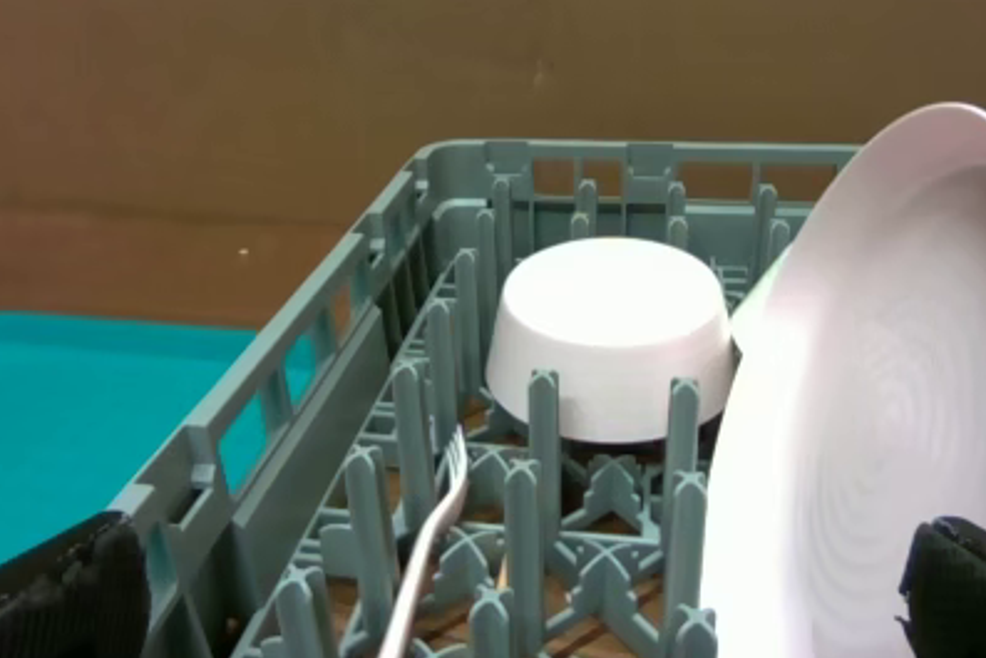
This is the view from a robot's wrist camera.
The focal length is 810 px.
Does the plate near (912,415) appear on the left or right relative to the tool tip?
right

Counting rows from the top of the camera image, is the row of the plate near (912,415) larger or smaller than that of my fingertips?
smaller

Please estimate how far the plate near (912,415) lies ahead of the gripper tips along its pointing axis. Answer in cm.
12.7 centimetres

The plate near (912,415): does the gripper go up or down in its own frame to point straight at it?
down

